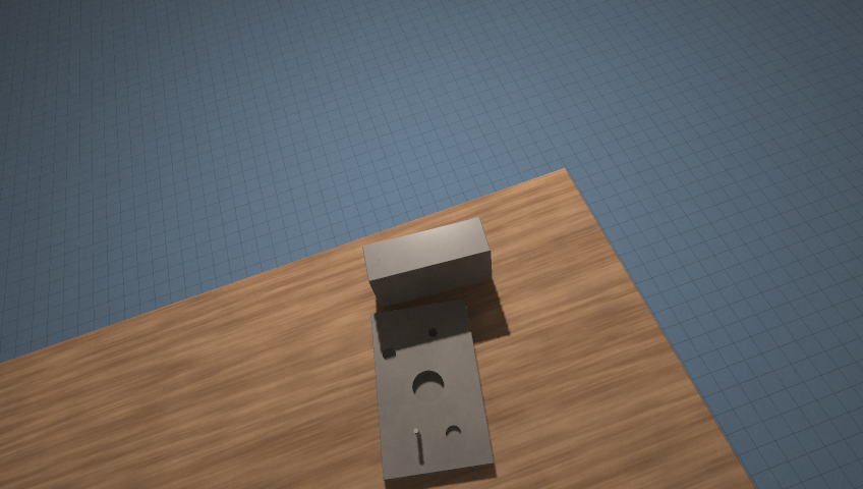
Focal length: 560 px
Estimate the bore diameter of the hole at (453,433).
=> 1.4 centimetres
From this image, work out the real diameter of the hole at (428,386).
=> 3.1 centimetres
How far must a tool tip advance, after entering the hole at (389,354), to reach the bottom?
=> 0.4 centimetres
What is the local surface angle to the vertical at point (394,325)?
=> 90 degrees
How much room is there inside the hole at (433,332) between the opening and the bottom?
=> 0.7 centimetres
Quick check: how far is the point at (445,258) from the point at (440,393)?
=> 13.3 centimetres
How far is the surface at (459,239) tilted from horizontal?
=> 0 degrees
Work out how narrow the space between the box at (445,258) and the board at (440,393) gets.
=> 0.9 centimetres
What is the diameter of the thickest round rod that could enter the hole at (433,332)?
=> 1.0 centimetres
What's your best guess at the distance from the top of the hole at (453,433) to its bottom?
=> 0.4 centimetres
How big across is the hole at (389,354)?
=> 1.4 centimetres
